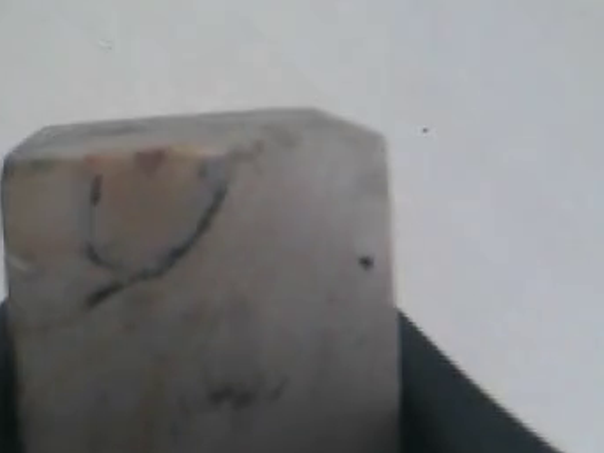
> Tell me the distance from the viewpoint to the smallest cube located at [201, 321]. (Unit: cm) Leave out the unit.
8.5
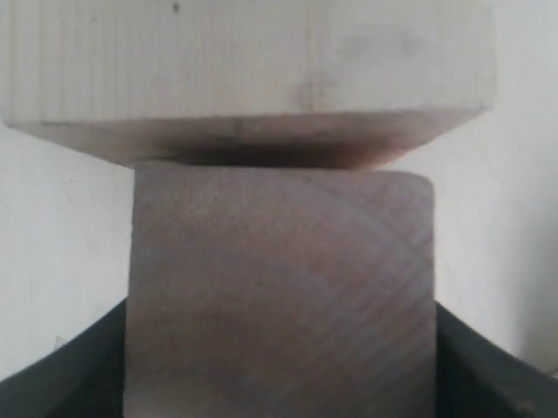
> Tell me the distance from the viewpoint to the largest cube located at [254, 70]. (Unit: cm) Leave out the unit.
6.8
